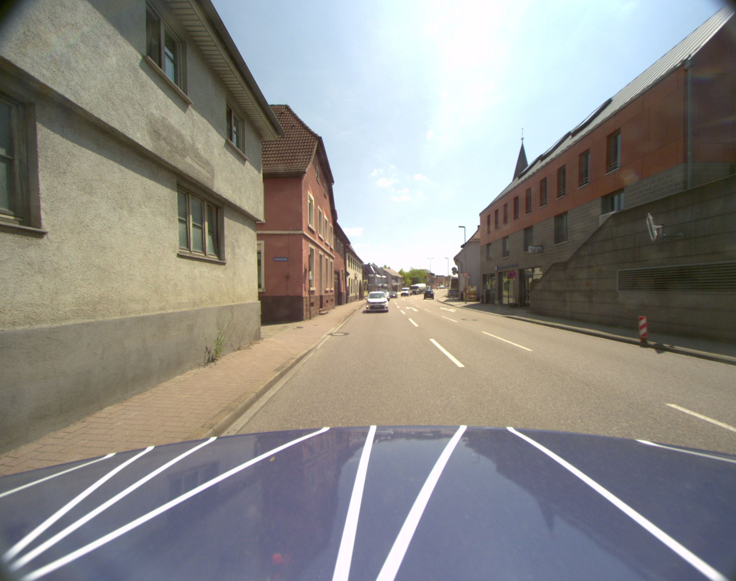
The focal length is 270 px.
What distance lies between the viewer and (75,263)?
2.95 m

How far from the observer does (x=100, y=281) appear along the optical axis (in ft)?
10.5

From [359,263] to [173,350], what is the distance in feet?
122

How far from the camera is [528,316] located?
14469 mm

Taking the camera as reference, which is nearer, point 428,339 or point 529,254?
point 428,339

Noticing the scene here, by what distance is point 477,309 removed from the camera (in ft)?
68.0

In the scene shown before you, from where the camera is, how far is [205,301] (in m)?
5.16

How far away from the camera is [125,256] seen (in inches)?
140

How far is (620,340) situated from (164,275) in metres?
11.4

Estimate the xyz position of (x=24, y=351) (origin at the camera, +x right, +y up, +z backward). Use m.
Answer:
(-3.08, -0.55, -2.46)

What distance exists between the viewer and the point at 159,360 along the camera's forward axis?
400 centimetres

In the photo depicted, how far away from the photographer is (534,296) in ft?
49.2

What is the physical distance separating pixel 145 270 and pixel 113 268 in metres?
0.47

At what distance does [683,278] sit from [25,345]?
13.3 metres

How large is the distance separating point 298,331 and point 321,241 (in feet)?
23.8

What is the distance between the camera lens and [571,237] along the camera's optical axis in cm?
1486

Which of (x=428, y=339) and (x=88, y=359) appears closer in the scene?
(x=88, y=359)

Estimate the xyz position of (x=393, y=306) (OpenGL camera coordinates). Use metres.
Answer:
(2.45, -1.59, -25.55)

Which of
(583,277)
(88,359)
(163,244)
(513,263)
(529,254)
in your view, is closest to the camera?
(88,359)

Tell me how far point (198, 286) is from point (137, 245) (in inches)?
53.1

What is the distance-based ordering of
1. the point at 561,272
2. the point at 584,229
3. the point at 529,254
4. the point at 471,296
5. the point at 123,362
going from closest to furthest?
1. the point at 123,362
2. the point at 561,272
3. the point at 584,229
4. the point at 529,254
5. the point at 471,296

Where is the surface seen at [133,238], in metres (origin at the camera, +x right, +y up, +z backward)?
(-3.16, 0.70, -3.67)
